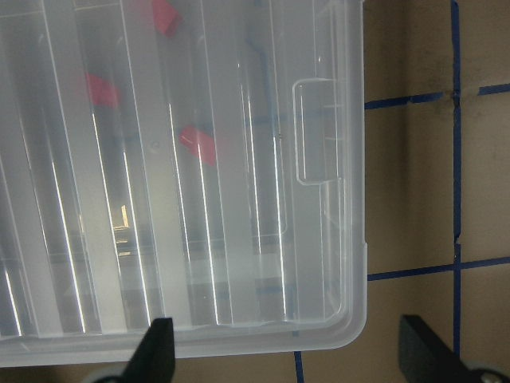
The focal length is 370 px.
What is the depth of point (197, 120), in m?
0.382
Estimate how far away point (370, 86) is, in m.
0.467
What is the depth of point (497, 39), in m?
0.457
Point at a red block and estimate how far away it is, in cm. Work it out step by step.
Position in the image: (199, 143)
Endpoints: (181, 131), (215, 155)
Apparent size = √((215 - 181)² + (155 - 131)²) = 42 px
Physical size ≈ 4.3 cm
Distance from the camera = focal length · physical size / apparent size = 370 · 4.3 / 42 = 37.9 cm
